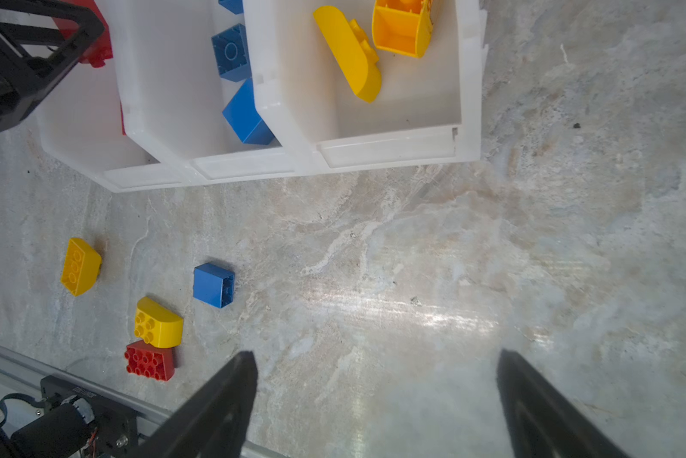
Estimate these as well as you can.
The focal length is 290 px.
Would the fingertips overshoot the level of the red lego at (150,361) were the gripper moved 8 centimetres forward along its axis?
no
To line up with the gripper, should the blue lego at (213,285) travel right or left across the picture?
right
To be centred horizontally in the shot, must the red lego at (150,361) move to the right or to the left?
right
